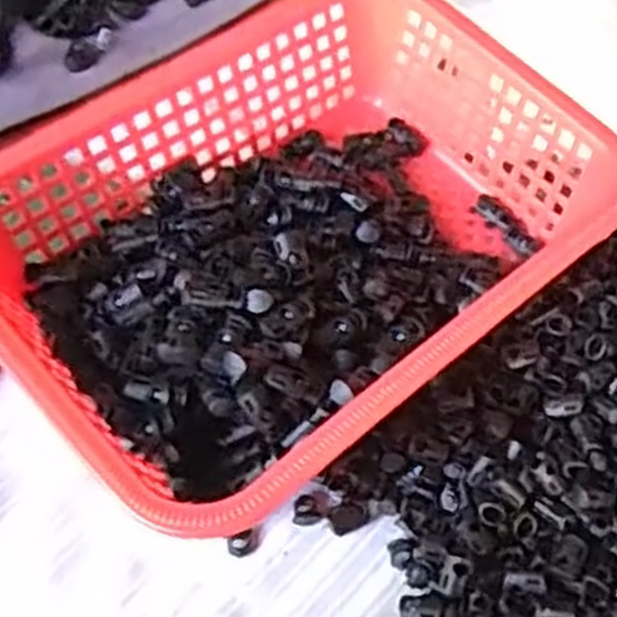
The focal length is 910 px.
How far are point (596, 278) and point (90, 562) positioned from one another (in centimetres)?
28.6

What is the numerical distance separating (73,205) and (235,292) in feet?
0.369

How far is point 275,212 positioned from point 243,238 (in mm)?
28

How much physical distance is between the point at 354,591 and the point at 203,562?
0.071m

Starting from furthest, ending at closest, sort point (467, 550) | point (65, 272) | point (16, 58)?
1. point (16, 58)
2. point (65, 272)
3. point (467, 550)

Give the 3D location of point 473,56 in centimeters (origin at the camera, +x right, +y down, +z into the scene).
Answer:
(9.3, -14.1, 50.7)

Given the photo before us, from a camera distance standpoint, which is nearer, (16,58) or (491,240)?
(491,240)

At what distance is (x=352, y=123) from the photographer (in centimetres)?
56.8

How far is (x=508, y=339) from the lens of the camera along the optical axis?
46.4cm

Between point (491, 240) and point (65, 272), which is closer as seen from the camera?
point (65, 272)

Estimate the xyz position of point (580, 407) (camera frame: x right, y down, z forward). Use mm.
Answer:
(130, 47, 422)

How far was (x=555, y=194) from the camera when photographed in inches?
19.42

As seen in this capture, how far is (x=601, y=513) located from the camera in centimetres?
40.3

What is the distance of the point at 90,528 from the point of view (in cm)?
44.0

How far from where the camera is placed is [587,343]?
435mm

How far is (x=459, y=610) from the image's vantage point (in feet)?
1.305

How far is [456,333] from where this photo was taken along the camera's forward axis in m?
0.403

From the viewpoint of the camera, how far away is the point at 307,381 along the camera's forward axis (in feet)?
1.346

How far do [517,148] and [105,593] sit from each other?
0.312 meters

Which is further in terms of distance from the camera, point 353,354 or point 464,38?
point 464,38

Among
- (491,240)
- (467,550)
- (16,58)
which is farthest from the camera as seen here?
(16,58)

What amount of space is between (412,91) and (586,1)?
0.119m

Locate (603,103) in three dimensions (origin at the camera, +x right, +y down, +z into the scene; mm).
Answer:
(175, -122, 525)
